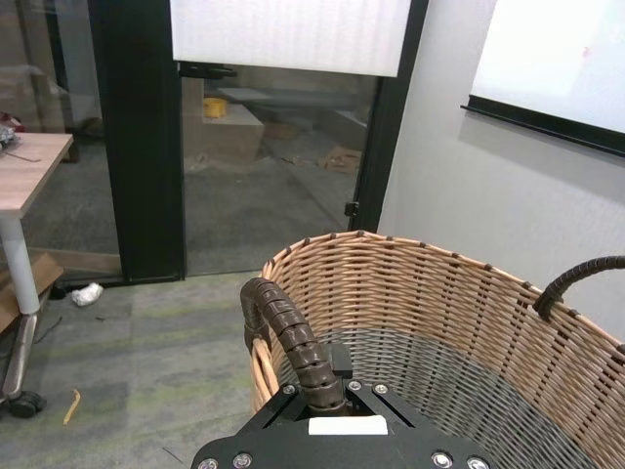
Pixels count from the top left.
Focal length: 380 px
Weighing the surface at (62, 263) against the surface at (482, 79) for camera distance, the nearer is the surface at (482, 79).
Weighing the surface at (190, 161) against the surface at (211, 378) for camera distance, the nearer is the surface at (211, 378).
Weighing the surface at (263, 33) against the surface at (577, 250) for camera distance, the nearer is the surface at (577, 250).
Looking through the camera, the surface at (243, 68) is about 1.6 meters away.
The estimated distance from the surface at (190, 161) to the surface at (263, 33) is 0.6 meters.
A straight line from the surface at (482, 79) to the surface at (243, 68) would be 0.9 meters long.
